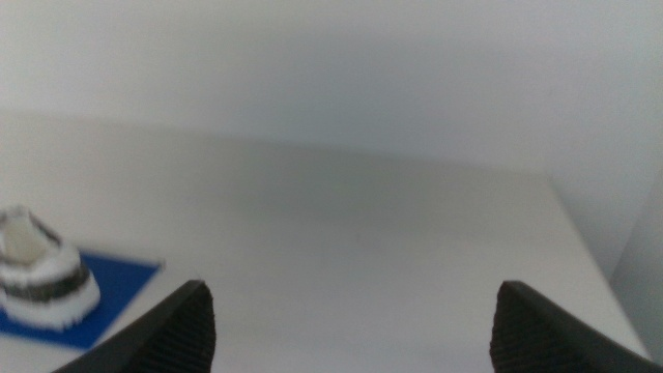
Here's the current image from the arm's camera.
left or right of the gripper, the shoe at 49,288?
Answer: The answer is left.
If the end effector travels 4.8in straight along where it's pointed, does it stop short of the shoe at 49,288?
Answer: Yes.
